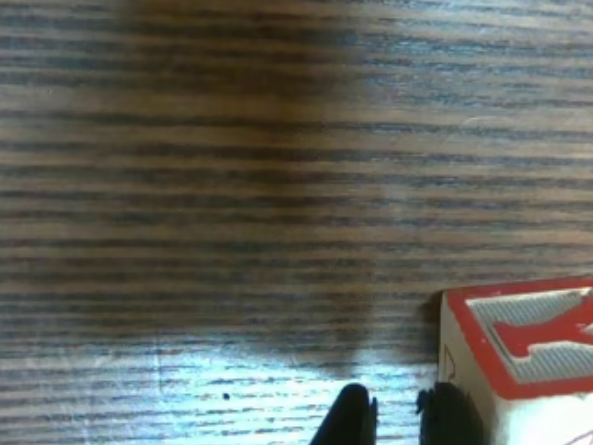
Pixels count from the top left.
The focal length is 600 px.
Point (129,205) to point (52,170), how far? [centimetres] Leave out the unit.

1.1

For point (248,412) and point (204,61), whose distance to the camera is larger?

point (248,412)

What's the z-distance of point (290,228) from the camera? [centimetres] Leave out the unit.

9.5

